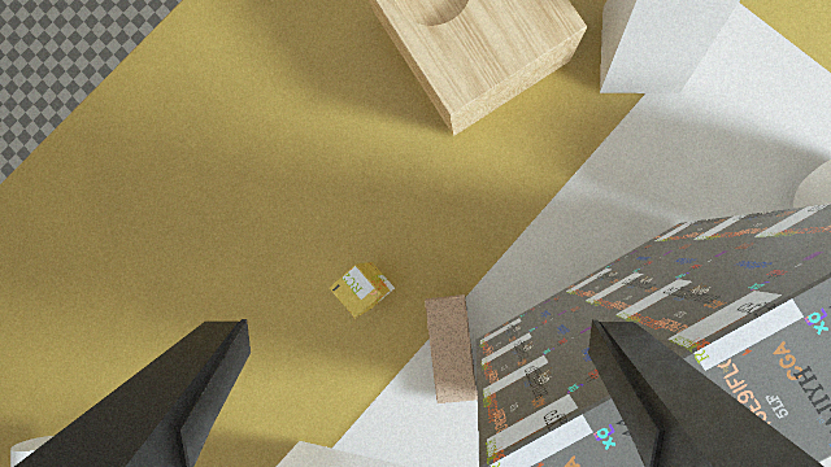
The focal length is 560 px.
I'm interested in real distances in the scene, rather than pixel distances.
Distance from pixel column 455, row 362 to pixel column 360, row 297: 7.7 cm
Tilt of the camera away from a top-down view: 6°
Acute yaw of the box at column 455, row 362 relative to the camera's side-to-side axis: 83°
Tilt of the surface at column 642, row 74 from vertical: 17°
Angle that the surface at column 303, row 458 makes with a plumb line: 0°
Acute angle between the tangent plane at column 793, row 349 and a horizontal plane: 0°
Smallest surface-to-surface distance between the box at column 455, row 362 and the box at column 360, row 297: 2.2 cm
